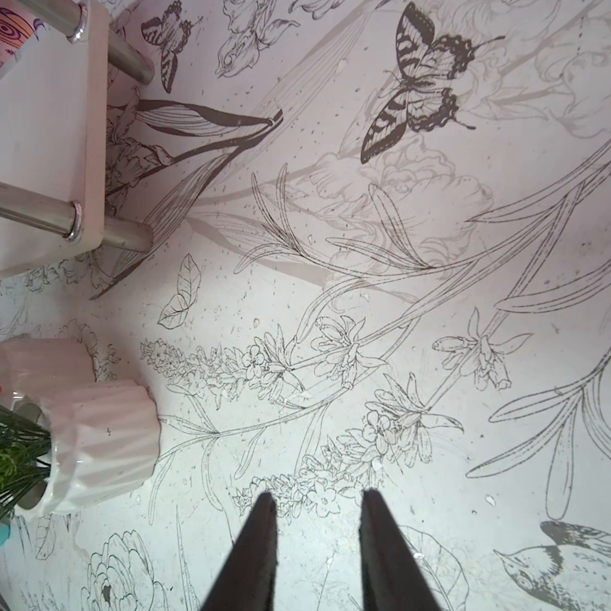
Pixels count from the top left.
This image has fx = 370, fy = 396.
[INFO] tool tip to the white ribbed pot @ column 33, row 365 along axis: 21.4 centimetres
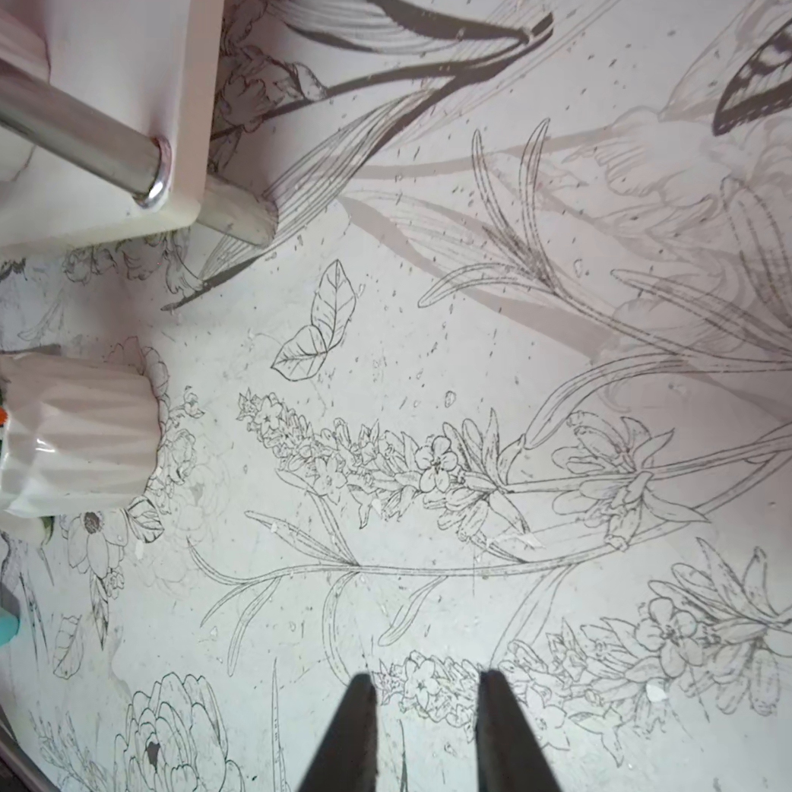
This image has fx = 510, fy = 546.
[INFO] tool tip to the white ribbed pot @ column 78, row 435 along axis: 19.1 centimetres
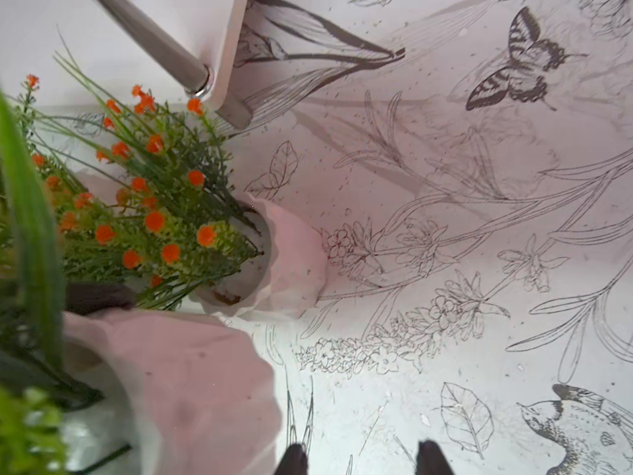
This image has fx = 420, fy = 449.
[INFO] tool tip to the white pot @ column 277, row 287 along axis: 18.0 centimetres
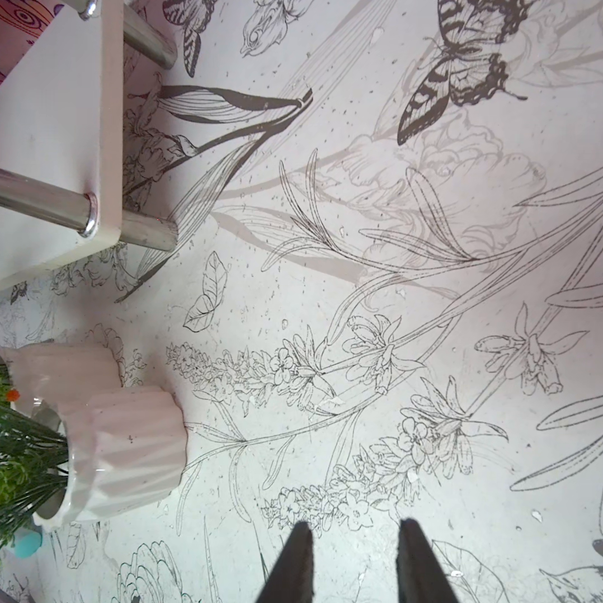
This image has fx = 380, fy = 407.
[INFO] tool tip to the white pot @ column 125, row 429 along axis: 14.9 centimetres
